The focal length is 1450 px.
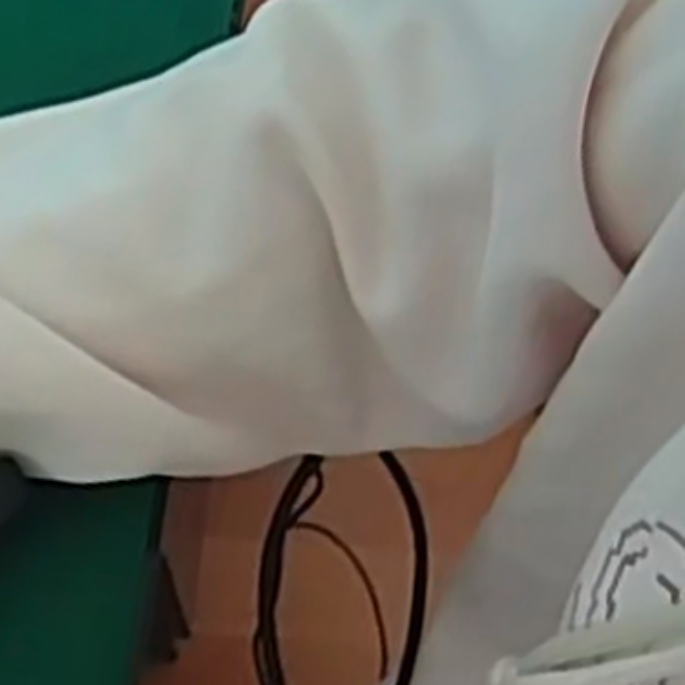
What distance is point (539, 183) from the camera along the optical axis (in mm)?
375

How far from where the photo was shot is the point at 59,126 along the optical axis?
1.506 feet

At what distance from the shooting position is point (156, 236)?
40.6 centimetres

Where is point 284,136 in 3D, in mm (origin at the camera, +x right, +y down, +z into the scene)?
(-17, -59, 409)

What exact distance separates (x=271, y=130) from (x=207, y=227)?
0.109 ft

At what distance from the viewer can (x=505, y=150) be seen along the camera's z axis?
0.384 m

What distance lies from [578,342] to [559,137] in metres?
0.056

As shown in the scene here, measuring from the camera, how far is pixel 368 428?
44.0 cm

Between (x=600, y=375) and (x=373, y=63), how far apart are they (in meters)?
0.112

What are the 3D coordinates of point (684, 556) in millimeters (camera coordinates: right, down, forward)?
(77, 48, 334)

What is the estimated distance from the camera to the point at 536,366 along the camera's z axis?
1.346ft

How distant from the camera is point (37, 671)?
1.362 ft

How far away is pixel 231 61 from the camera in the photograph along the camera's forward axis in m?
0.448

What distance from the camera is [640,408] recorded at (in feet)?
1.248

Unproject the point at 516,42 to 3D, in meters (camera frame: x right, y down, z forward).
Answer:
(0.048, -0.083, 0.398)
